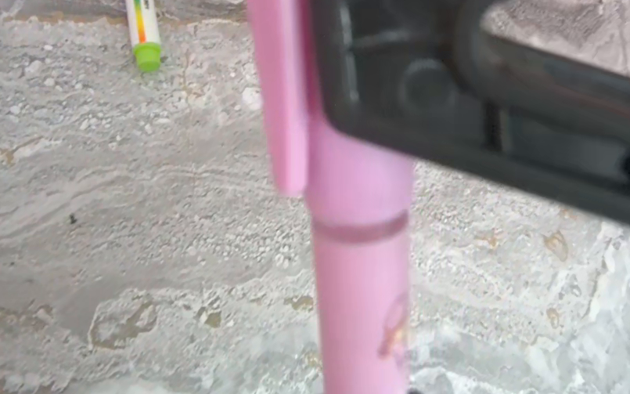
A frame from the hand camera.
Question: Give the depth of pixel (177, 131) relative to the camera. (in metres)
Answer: 0.217 metres

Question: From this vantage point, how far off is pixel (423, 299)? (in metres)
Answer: 0.234 metres

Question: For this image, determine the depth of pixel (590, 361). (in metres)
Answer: 0.255 metres

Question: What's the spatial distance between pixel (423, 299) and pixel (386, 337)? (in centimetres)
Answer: 17.3 centimetres

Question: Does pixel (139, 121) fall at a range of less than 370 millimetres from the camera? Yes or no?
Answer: yes

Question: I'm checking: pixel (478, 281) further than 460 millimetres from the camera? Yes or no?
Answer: no

